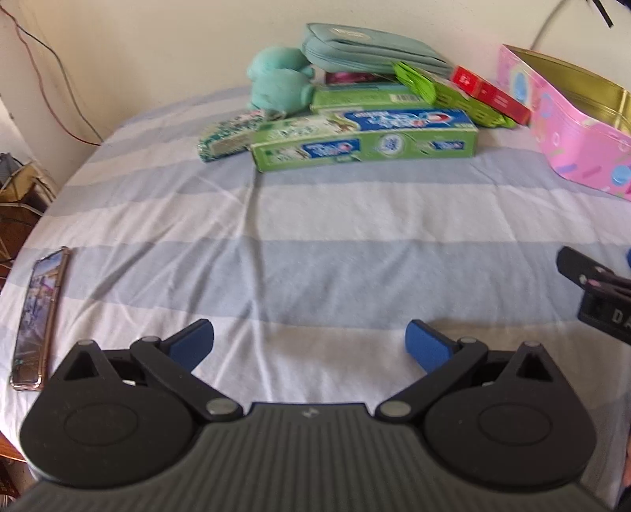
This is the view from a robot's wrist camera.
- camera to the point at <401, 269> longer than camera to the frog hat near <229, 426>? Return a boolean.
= Not in frame.
